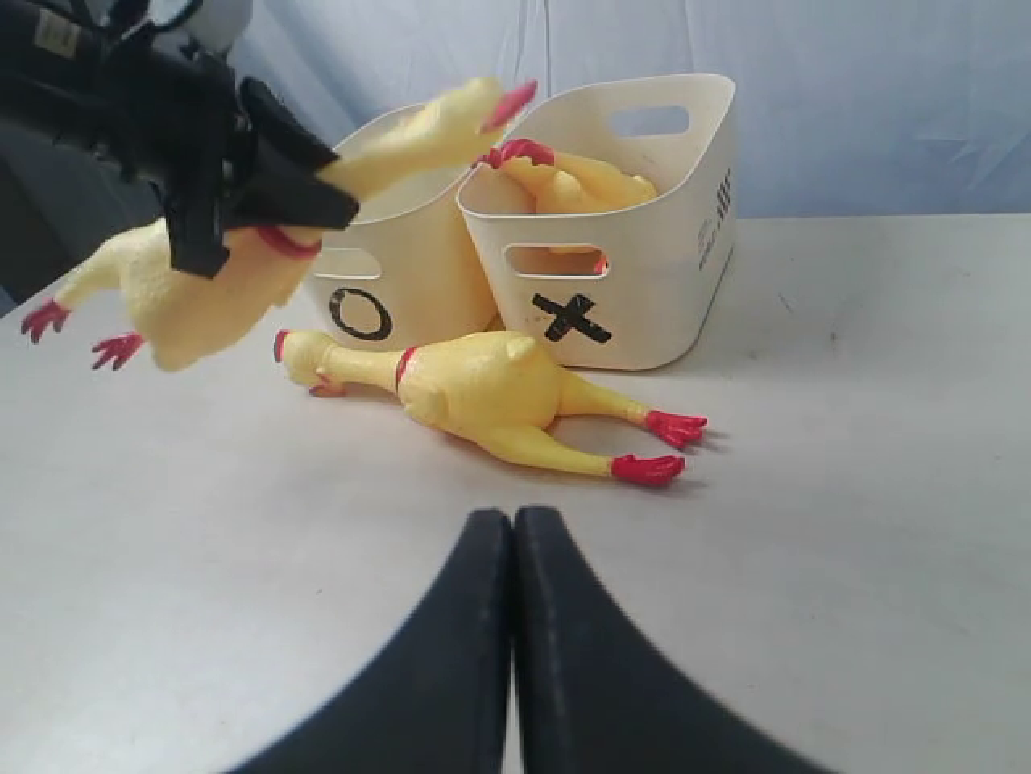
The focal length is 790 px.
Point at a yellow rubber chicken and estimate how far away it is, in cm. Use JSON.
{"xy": [492, 387], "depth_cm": 54.1}
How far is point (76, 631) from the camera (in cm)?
53.1
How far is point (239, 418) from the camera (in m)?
0.690
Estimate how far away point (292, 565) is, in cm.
53.1
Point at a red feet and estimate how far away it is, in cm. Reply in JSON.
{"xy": [656, 471], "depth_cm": 49.8}
